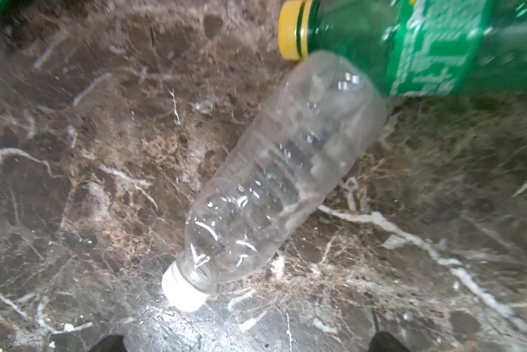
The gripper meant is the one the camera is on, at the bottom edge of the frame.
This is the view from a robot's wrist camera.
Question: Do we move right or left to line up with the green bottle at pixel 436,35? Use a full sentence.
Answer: To line up with the green bottle at pixel 436,35, the gripper must shift right.

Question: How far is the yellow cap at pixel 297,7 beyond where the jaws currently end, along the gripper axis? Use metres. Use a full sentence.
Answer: The approach depth from the fingertips to the yellow cap at pixel 297,7 is about 0.114 m.

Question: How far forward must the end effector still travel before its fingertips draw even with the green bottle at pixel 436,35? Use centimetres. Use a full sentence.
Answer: Along where the gripper points, the separation between its tips and the green bottle at pixel 436,35 is 6.3 cm.

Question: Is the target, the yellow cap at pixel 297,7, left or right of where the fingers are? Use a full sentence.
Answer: The lateral correction needed for the yellow cap at pixel 297,7 is to the right.

